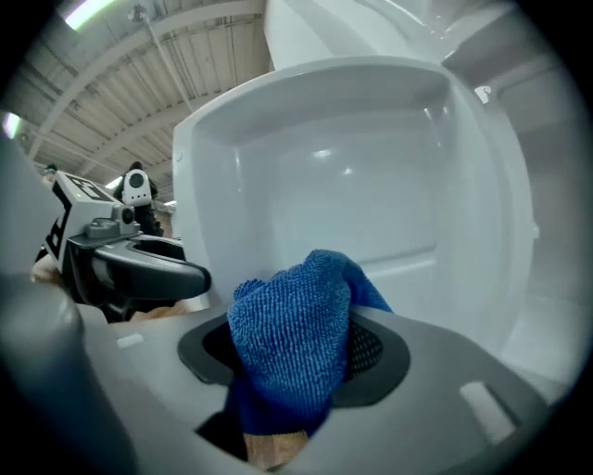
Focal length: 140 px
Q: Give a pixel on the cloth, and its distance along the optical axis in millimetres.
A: (292,325), 67 mm
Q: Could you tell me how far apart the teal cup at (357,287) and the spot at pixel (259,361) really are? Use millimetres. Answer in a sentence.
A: I don't see any teal cup in this image.
